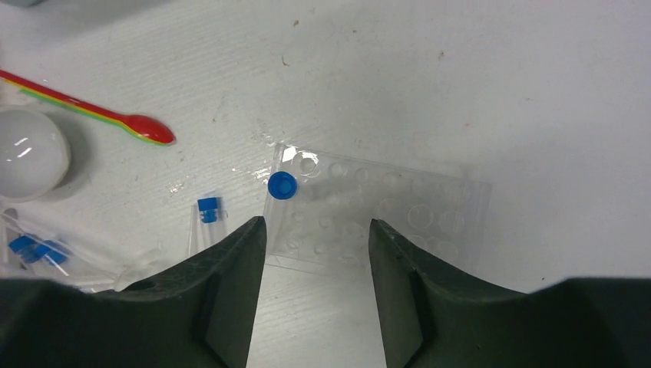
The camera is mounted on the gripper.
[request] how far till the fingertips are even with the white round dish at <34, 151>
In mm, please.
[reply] Something like 82 mm.
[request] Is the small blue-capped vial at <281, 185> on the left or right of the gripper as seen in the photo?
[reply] Confirmed: left.
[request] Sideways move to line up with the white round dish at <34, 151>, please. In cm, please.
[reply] 19.6 cm to the left, more or less.
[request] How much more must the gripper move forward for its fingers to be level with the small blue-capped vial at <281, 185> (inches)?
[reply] Approx. 0.6 in.
